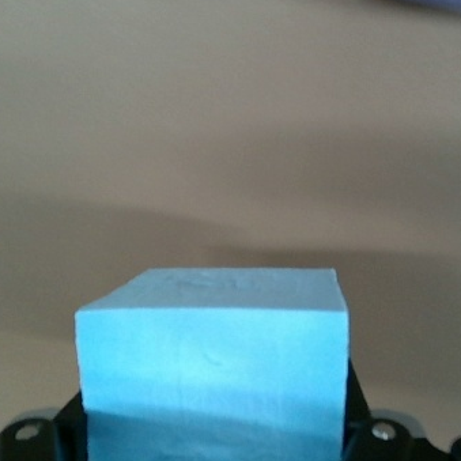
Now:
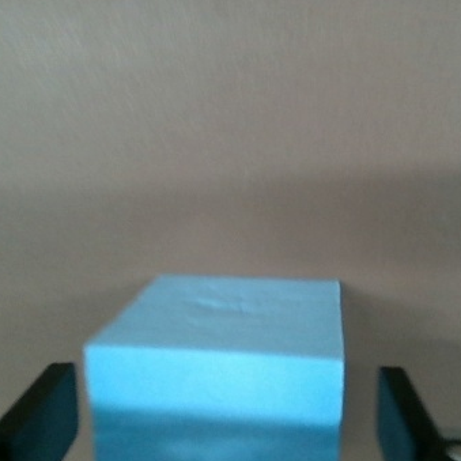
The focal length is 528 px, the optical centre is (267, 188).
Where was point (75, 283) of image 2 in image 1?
hidden
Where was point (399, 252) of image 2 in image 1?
out of view
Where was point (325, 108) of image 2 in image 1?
[438, 243]
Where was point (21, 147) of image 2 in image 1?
[191, 222]
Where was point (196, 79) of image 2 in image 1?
[346, 202]
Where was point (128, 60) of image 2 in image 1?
[296, 176]
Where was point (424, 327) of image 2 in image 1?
out of view
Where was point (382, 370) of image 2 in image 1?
on the gripper
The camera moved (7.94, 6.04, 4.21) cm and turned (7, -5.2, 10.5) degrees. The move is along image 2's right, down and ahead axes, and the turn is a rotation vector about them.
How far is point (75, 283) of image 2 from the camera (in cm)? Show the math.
In image 1: hidden, so can't triangulate
Depth ≈ 18.7 cm
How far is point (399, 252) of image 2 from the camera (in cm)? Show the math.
In image 1: out of view, so can't triangulate
Depth ≈ 17.4 cm
